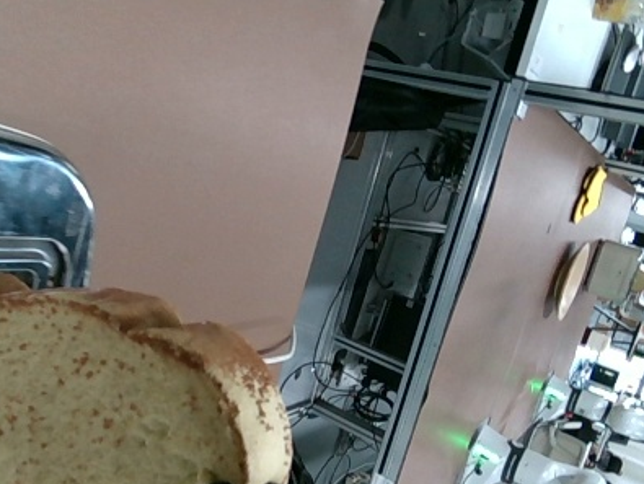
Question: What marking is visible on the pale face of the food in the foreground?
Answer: Small reddish-brown specks.

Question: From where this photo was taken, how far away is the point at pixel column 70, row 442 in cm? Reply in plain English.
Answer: Roughly 17 centimetres from the viewpoint.

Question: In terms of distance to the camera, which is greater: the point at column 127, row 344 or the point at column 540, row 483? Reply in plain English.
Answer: The point at column 540, row 483 is farther.

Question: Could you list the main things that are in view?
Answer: Bread, a shiny metallic object, tabletops, metal framing, dark cables, a yellow item, a round plate-like object and white equipment with green lights are in view.

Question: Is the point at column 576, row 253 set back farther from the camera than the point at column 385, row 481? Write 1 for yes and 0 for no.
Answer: 1

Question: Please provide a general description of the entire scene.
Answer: The photo shows an indoor workspace seen at a tilted angle, with food held close to the camera above a pinkish-brown tabletop. A shiny metallic object stands at the left edge. Beyond the table are metal framing with tangled dark cables, and another work surface holding a yellow item, a round plate-like object and white equipment with green lights.

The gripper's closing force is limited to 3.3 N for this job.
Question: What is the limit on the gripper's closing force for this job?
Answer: 3.3 N.

